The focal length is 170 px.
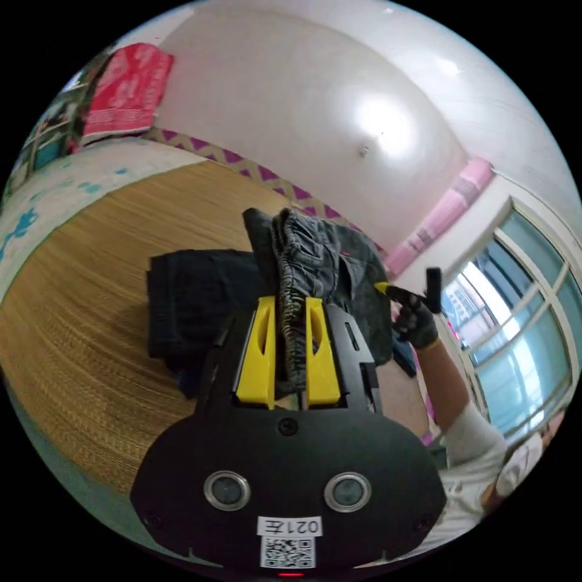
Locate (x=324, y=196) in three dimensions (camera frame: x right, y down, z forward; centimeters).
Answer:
(34.6, -120.5, 186.5)

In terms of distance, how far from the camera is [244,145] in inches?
53.40

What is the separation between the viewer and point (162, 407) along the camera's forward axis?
0.221 metres

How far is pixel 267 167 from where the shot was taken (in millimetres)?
1568

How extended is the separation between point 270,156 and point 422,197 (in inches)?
81.09

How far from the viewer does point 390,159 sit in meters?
1.473

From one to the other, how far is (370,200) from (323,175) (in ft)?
2.301

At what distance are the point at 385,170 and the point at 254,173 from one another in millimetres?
1570

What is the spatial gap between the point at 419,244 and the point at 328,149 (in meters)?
1.746

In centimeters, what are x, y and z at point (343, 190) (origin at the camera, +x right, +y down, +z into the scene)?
(58.4, -127.9, 180.9)

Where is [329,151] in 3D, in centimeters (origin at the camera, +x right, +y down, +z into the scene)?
(37.6, -158.8, 147.9)

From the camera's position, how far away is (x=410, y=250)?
206.8 cm

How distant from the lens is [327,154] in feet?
4.940

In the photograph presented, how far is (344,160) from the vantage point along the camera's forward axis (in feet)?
5.076

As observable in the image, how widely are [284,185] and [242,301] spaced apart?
1.871 m

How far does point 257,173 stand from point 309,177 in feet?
1.948

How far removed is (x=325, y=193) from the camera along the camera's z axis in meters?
1.838

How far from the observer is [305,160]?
1.551m
